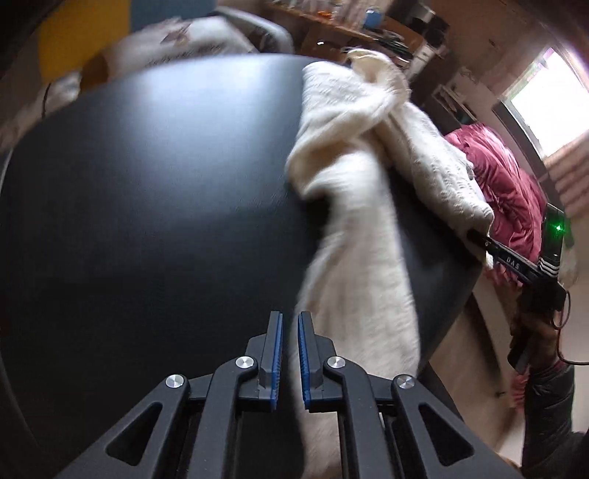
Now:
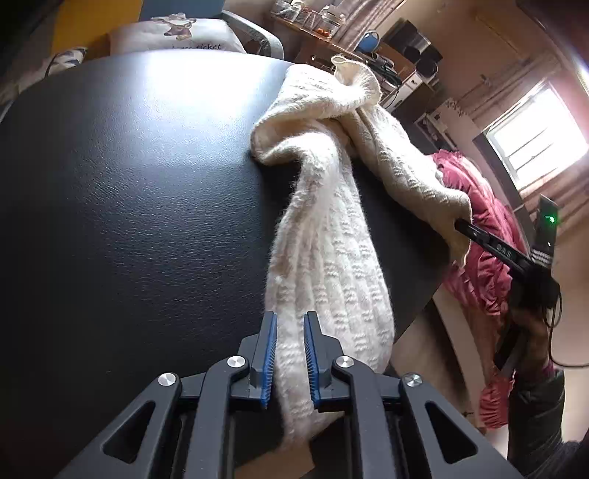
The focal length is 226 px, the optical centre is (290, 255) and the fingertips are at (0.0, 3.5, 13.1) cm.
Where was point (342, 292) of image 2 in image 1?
[370, 323]
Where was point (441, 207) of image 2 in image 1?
[468, 222]
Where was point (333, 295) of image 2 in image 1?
[361, 326]
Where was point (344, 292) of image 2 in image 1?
[371, 323]
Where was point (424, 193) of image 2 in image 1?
[453, 208]
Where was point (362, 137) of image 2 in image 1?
[395, 145]
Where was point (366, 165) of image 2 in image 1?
[399, 174]
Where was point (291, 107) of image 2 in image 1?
[326, 131]
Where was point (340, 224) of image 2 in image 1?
[374, 251]
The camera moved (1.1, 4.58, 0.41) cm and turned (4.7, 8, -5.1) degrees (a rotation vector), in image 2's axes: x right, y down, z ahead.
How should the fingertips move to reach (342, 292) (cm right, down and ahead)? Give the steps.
In image 1: (370, 323)
Lens distortion: too large to triangulate
Depth by eye ≈ 15.8 cm
Right of the camera ≈ 3.8 cm
Down from the camera ≈ 2.7 cm
From the fingertips = (right, down, depth) - fingertips = (3.8, 2.7, 15.8) - (0.0, 3.5, 13.1) = (3.8, -0.8, 2.7) cm
Would the fingertips close on that exact spot? no
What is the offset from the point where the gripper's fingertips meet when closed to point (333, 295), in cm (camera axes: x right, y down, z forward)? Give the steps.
In image 1: (361, 326)
Lens distortion: too large to triangulate
Depth by eye ≈ 15.5 cm
Right of the camera = (x - centre x) * depth / focal length = (333 - 290) * 15.5 / 226 = 2.9 cm
Down from the camera = (y - centre y) * depth / focal length = (295 - 255) * 15.5 / 226 = 2.7 cm
From the fingertips = (right, down, depth) - fingertips = (2.9, 2.7, 15.5) - (0.0, 3.5, 13.1) = (2.9, -0.8, 2.4) cm
Would the fingertips close on that exact spot? no
